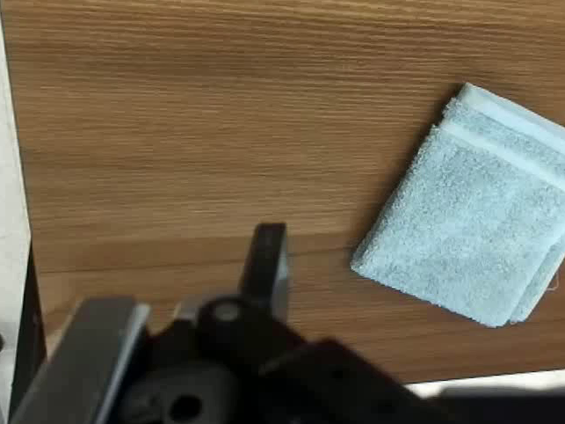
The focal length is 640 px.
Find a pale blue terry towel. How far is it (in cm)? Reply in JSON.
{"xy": [503, 188], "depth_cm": 52.5}
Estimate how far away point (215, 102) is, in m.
0.461
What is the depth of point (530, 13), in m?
0.480
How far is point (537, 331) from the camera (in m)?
0.619
